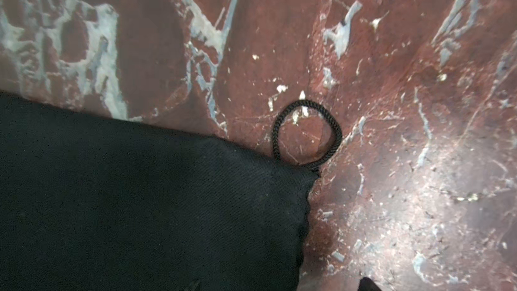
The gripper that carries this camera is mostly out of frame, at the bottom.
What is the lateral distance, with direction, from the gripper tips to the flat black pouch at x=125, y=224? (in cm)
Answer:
For the flat black pouch at x=125, y=224: 9.5 cm to the left.
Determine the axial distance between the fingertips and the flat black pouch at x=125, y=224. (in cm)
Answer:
Approximately 3.9 cm.
